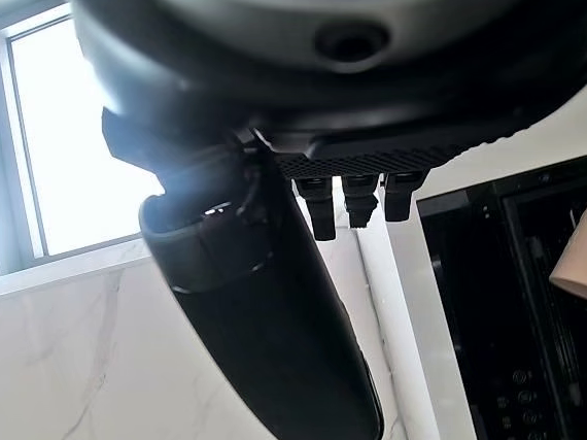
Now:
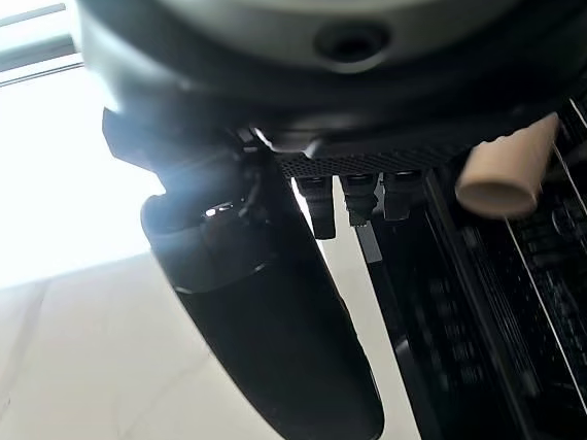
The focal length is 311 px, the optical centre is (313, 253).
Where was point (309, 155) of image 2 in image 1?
on the gripper
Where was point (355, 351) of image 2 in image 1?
on the gripper
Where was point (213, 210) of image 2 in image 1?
moved
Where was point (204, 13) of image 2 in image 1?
on the gripper
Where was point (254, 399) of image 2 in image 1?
on the gripper
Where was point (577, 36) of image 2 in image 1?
on the gripper
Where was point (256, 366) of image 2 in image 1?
on the gripper
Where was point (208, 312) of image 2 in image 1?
on the gripper
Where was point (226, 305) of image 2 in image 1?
on the gripper
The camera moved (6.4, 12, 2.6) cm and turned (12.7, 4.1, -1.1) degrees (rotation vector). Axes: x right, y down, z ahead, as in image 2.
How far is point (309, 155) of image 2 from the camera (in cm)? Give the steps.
Same point in image 1: it moves with the camera, so can't triangulate
Estimated depth ~ 6.2 cm
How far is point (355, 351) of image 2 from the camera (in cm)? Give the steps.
Same point in image 1: it moves with the camera, so can't triangulate
Estimated depth ~ 8.1 cm
